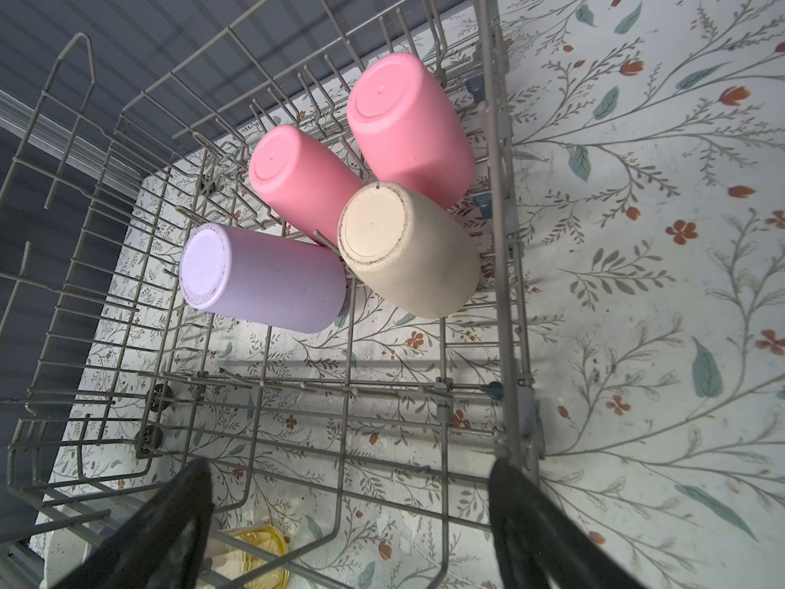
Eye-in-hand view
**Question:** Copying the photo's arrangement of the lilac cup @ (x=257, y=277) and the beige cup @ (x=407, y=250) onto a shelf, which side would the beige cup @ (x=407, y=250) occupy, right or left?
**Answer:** right

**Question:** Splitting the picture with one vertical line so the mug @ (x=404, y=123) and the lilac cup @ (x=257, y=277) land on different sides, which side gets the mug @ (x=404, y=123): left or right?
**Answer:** right

